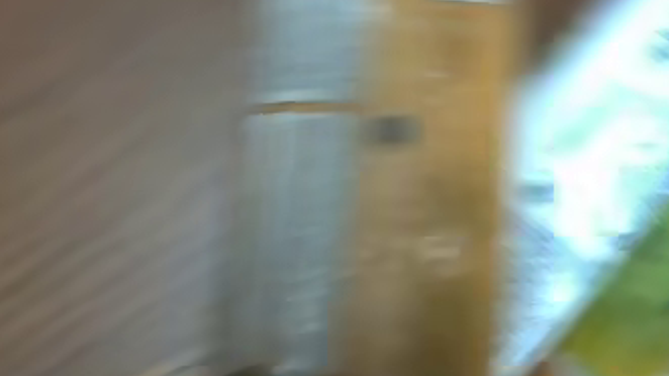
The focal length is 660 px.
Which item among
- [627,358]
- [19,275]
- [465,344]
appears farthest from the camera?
[19,275]

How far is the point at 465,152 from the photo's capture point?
0.693 feet

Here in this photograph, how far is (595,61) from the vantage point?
222mm

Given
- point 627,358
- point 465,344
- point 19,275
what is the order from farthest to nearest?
point 19,275 > point 627,358 > point 465,344

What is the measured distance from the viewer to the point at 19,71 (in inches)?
9.95

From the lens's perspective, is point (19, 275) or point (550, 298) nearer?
point (550, 298)

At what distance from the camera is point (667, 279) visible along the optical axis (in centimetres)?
22.1

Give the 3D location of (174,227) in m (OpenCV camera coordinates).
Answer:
(-0.063, 0.016, 0.251)

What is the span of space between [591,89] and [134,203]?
16.5 centimetres

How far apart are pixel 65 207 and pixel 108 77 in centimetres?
5.5

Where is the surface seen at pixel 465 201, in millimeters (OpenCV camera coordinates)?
(39, 4, 209)

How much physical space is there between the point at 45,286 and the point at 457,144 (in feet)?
0.541

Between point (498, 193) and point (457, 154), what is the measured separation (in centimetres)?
1.8

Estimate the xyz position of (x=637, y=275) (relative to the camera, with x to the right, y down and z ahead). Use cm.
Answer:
(9.3, 2.8, 22.2)

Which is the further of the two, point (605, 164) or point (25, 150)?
point (25, 150)

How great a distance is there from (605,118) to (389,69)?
0.070 meters

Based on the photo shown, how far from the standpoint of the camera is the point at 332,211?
19.8cm

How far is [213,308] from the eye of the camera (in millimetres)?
250

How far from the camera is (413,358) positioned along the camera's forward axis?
193 millimetres

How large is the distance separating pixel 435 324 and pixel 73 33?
0.586 feet

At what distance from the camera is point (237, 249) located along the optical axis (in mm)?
252

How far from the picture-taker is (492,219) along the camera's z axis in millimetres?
210

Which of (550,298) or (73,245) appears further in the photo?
(73,245)
